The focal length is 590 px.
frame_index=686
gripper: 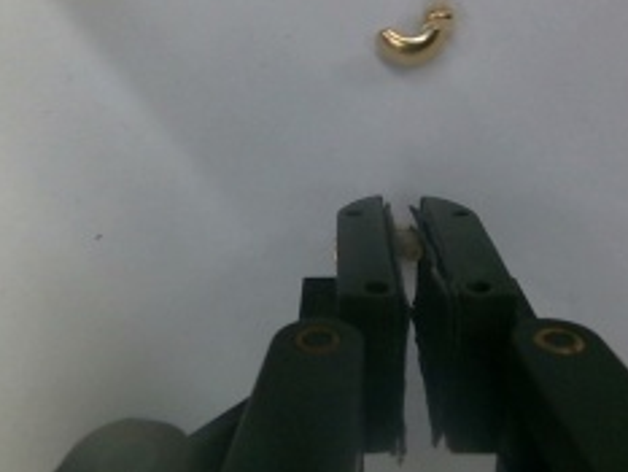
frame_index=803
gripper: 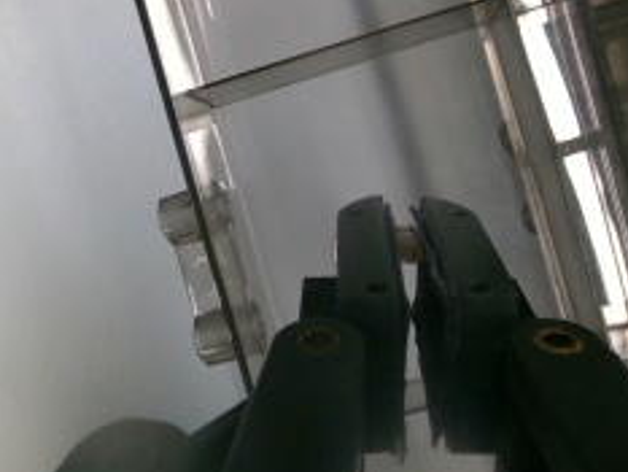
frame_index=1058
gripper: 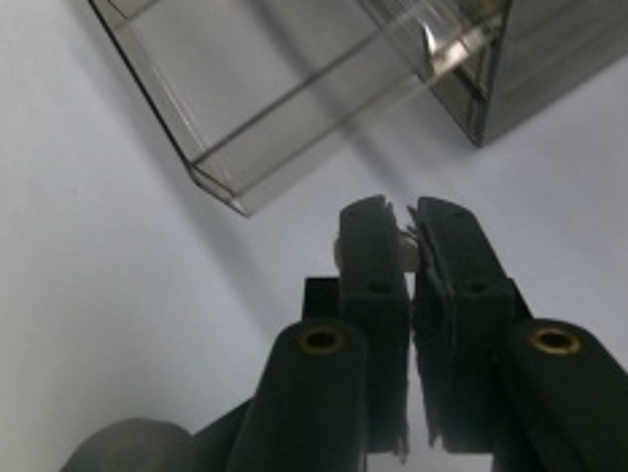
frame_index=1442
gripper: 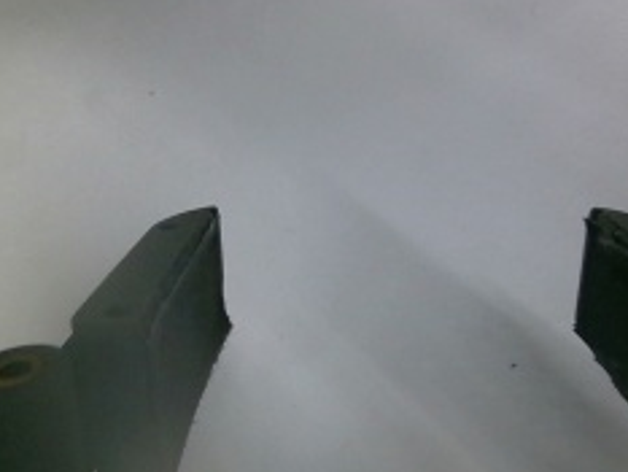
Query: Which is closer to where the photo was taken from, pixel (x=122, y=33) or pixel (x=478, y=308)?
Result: pixel (x=478, y=308)
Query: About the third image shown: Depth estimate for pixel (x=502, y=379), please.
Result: 72 mm
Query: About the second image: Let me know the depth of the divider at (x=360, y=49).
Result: 191 mm
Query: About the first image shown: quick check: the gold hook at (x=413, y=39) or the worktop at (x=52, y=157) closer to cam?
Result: the gold hook
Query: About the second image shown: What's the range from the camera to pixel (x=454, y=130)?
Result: 190 mm
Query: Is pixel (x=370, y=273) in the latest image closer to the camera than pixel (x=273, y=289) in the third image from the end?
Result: yes
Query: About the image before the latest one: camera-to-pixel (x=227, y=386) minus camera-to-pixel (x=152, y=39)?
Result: -45 mm
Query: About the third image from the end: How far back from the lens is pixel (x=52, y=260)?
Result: 205 mm
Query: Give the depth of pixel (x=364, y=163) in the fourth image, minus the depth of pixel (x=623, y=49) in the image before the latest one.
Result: -51 mm
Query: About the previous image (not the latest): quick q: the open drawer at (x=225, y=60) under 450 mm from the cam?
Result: yes
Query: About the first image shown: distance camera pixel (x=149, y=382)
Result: 133 mm
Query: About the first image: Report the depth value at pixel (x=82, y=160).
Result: 129 mm
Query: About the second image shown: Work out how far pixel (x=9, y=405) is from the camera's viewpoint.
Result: 210 mm
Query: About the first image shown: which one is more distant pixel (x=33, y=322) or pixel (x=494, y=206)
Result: pixel (x=33, y=322)
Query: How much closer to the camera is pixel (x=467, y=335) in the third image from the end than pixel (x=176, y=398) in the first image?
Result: 58 mm
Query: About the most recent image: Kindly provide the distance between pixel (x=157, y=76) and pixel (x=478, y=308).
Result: 121 mm
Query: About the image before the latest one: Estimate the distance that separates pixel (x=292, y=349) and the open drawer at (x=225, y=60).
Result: 202 mm
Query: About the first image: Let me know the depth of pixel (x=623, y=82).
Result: 106 mm
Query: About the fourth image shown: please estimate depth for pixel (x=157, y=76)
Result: 185 mm
